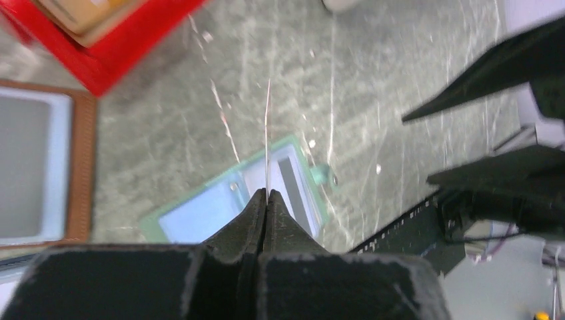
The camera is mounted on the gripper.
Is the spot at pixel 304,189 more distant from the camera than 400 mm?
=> no
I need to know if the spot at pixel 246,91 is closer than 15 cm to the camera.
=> no
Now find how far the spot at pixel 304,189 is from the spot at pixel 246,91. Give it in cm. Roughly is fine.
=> Around 11 cm, point to point.
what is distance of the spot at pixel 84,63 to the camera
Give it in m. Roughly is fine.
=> I'd say 0.16 m.
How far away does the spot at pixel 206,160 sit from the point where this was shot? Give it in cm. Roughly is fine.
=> Approximately 25 cm.
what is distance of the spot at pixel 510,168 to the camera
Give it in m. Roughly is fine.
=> Around 0.17 m.
